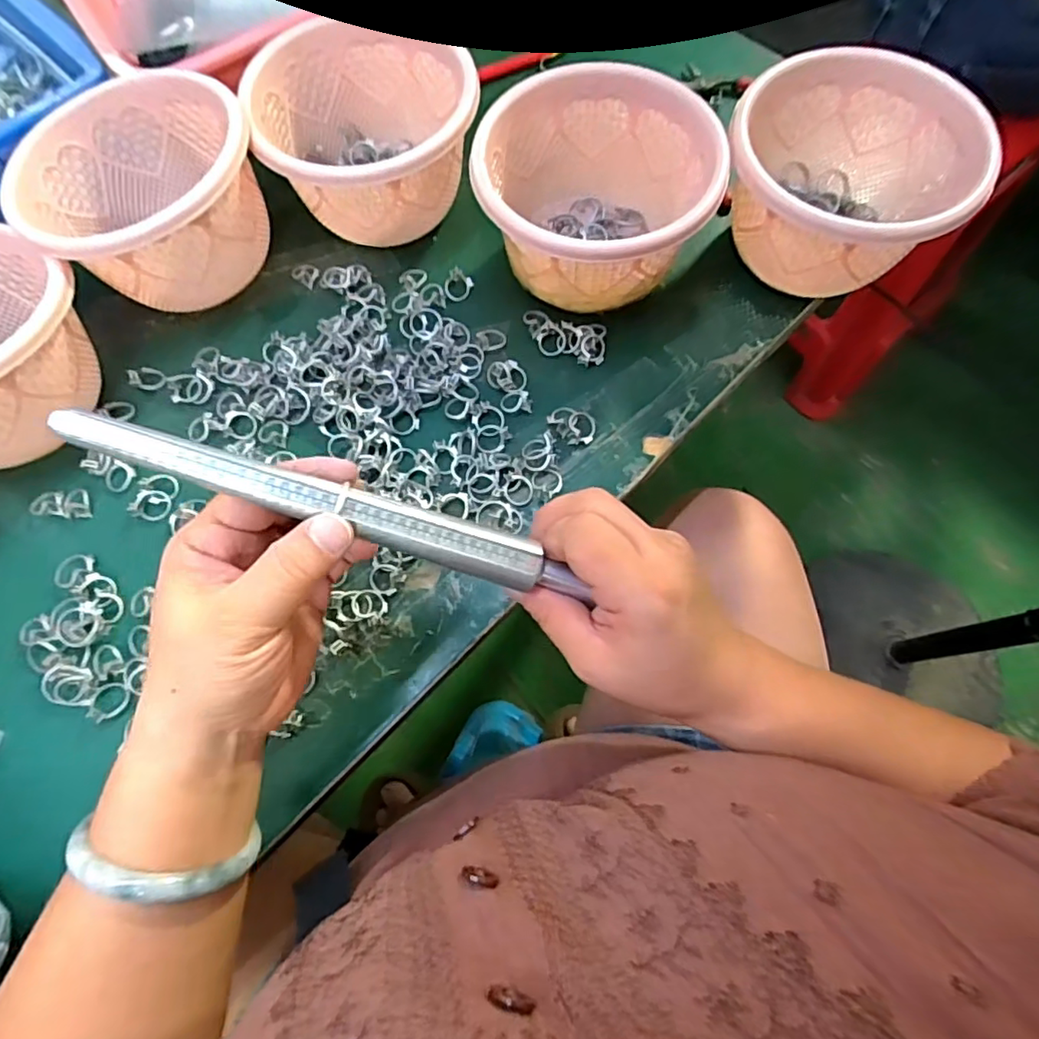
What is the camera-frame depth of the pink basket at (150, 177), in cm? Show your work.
Edge pixels: (0, 203), (266, 205)
Real size parallel to the image plane ≈ 17.6 cm
Apparent size = √((266 - 0)² + (205 - 203)²) = 266 px
Focal length ≈ 590 px
Depth = focal length × real size / apparent size = 590 × 17.6 / 266 = 39.0 cm
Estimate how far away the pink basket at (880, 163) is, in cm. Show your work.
Edge pixels: (730, 156), (1003, 156)
Real size parallel to the image plane ≈ 17.7 cm
Apparent size = 1003 - 730 = 273 px
Depth = focal length × real size / apparent size = 590 × 17.7 / 273 = 38.3 cm
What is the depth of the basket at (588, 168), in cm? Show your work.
Edge pixels: (468, 178), (729, 178)
Real size parallel to the image plane ≈ 17.1 cm
Apparent size = 729 - 468 = 261 px
Depth = focal length × real size / apparent size = 590 × 17.1 / 261 = 38.7 cm
